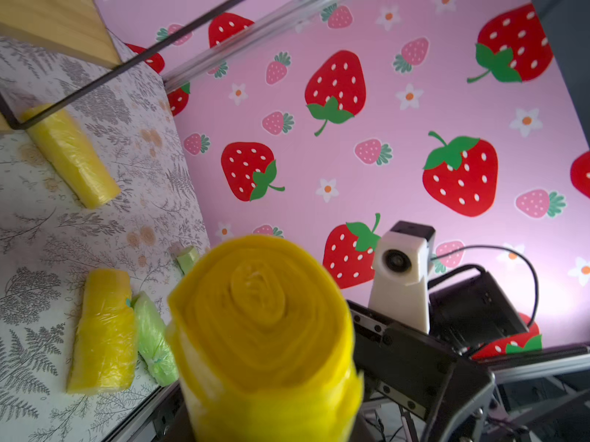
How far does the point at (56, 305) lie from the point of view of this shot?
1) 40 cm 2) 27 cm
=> 2
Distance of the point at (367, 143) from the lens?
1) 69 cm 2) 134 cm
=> 1
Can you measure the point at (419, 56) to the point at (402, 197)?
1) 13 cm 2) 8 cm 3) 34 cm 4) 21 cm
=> 3
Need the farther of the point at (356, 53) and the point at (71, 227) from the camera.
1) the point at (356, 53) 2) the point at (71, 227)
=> 1
